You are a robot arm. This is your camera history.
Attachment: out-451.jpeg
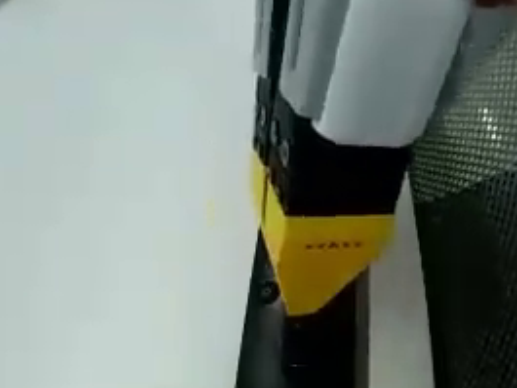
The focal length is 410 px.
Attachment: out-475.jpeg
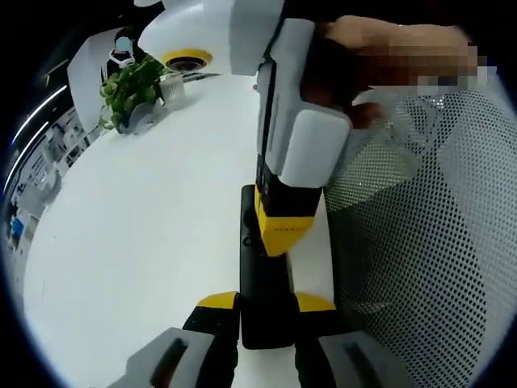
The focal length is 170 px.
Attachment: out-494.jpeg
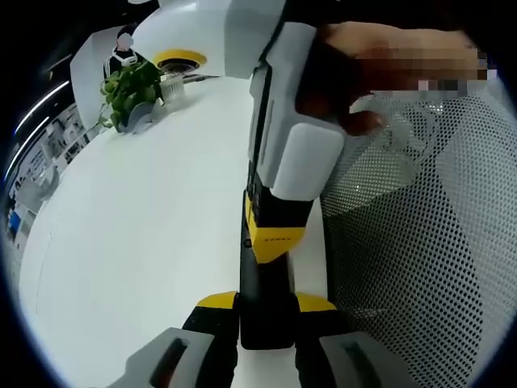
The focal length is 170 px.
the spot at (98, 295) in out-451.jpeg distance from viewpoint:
158 mm
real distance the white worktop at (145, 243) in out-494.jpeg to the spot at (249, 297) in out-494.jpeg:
136 mm
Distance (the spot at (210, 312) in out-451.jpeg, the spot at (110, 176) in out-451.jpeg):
92 mm
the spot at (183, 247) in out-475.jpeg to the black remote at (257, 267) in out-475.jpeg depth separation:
43 mm
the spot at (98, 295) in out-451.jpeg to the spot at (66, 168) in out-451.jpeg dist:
82 mm
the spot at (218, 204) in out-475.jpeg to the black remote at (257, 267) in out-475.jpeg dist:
99 mm
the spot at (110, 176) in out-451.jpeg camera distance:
199 mm
